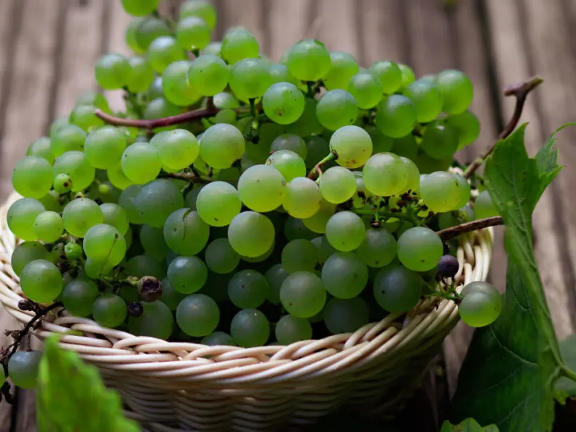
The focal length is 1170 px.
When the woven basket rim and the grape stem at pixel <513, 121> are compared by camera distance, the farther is the grape stem.
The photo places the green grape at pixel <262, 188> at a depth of 0.380 meters.
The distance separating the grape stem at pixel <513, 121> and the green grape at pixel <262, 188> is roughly 0.116 meters.
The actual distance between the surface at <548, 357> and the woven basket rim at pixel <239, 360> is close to 0.095 meters.
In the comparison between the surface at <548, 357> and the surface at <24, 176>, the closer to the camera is the surface at <548, 357>.
